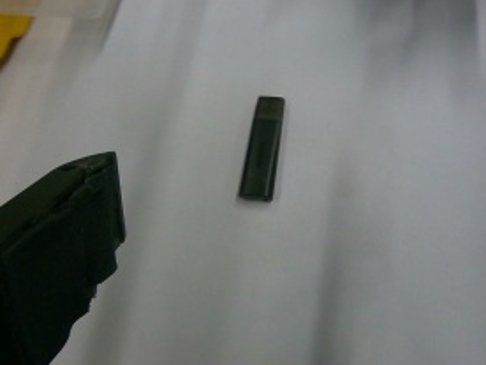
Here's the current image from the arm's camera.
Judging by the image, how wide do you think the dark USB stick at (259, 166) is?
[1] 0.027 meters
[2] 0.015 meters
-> 2
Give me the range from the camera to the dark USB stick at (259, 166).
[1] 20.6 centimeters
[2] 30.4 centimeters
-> 1
